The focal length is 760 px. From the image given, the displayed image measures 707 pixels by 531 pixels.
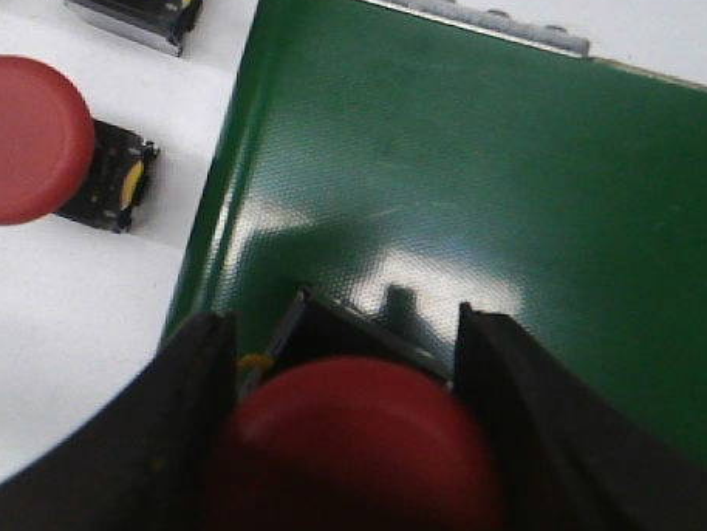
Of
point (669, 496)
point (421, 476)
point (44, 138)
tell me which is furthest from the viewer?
point (44, 138)

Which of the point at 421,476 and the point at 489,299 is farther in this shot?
the point at 489,299

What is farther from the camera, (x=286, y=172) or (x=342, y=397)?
(x=286, y=172)

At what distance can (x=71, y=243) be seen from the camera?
9.36 inches

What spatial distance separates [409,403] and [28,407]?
175mm

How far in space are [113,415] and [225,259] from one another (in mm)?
84

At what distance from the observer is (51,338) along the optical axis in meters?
0.237

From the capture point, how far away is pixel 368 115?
17.3cm

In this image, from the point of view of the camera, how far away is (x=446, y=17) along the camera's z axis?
173 millimetres

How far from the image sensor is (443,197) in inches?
6.87

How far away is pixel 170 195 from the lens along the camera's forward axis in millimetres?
239

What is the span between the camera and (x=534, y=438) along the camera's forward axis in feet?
0.301

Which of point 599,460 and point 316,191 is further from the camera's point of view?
point 316,191

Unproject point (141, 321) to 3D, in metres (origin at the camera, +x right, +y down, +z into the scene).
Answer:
(-0.066, 0.017, 0.239)

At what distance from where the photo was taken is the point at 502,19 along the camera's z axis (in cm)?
17.4

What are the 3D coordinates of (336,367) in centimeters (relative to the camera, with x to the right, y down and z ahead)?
(-0.2, 1.4, 10.4)

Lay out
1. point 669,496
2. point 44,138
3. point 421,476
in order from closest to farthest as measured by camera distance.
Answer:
point 669,496 < point 421,476 < point 44,138

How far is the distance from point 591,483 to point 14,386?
0.667ft

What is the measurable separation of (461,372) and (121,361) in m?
0.143

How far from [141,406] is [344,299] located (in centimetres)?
8.5

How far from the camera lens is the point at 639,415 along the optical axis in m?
0.177

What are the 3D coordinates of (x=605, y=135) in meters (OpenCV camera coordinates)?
(0.059, -0.030, 0.176)

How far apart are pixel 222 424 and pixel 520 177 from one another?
99 mm
